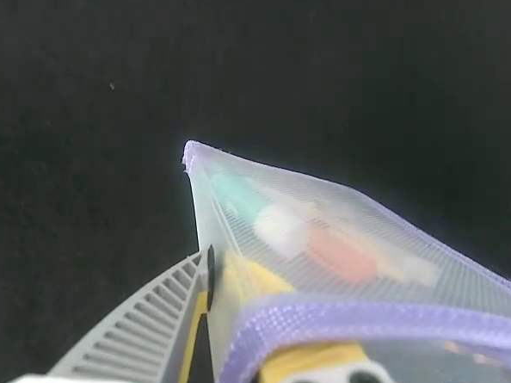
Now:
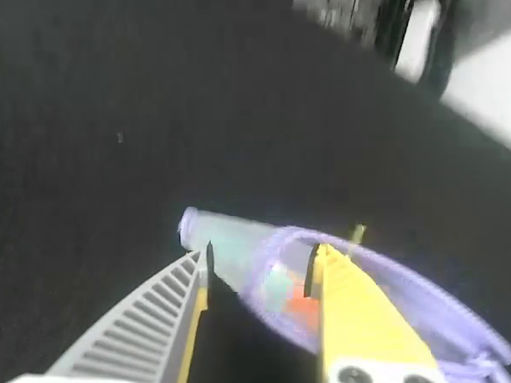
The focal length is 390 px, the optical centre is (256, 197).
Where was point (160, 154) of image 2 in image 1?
[146, 79]
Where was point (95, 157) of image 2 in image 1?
[76, 99]
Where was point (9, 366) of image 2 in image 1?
[55, 326]
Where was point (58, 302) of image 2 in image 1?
[83, 258]
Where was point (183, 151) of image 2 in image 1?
[171, 68]
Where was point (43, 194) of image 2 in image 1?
[35, 152]
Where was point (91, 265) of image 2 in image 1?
[106, 215]
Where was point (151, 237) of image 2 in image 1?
[160, 173]
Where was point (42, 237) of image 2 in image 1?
[48, 197]
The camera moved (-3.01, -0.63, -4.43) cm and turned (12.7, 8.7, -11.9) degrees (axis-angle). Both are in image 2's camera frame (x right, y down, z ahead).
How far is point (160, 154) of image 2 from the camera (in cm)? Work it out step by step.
Same point in image 1: (146, 79)
Lens distortion: small
With the camera's turn undone = (146, 79) rotated by (-12.7, -8.7, 11.9) degrees = (105, 139)
Shift in x = 105 - 160 = -55 px
Pixels from centre = 105 - 256 = -151 px
Depth = (focal length * move right - pixels from centre * move ahead) / shift = (390 * (-3.01) - (-151) * (-4.43)) / (-55) = (-1173.9 - 668.93) / (-55) = -1842.83 / (-55) = 33.5 cm
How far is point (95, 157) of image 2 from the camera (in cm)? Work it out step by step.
Same point in image 1: (76, 99)
Lens distortion: small
With the camera's turn undone = (76, 99) rotated by (-12.7, -8.7, 11.9) degrees = (25, 141)
Shift in x = 25 - 95 = -70 px
Pixels from centre = 25 - 256 = -231 px
Depth = (focal length * move right - pixels from centre * move ahead) / shift = (390 * (-3.01) - (-231) * (-4.43)) / (-70) = (-1173.9 - 1023.33) / (-70) = -2197.23 / (-70) = 31.4 cm
